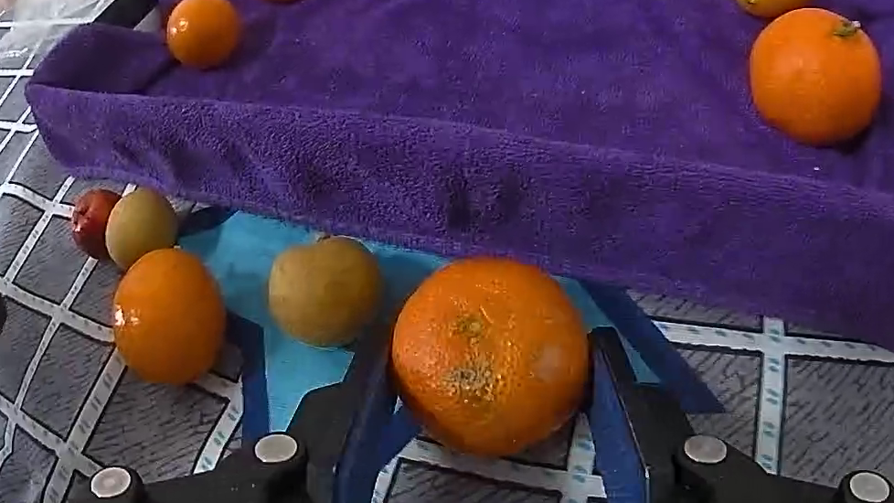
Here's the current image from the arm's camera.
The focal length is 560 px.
Based on this photo, what's the distance between the purple towel near column 534, row 89 and the large orange near column 490, row 354? Use inches. Just the number.

4

